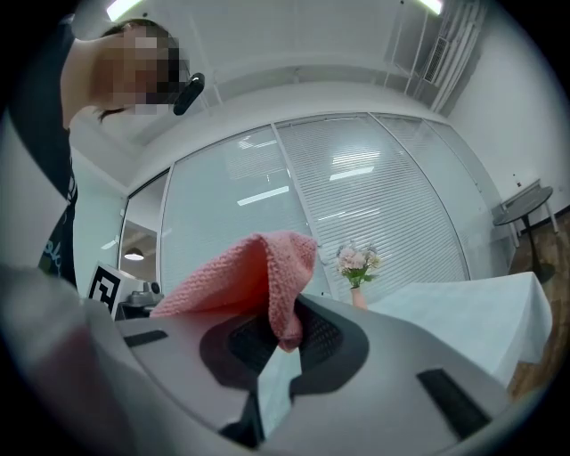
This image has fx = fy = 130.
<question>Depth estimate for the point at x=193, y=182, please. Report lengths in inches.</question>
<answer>Depth: 37.2 in.</answer>
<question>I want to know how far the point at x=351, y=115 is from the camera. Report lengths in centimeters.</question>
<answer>Close to 108.5 cm.</answer>
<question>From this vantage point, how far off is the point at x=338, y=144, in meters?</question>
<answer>Its depth is about 0.935 m.</answer>
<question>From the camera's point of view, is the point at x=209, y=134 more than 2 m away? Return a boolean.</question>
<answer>false</answer>
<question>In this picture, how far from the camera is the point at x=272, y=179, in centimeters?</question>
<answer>Approximately 87.1 cm.</answer>
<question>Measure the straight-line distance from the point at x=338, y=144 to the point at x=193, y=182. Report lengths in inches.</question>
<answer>The distance is about 48.2 in.</answer>
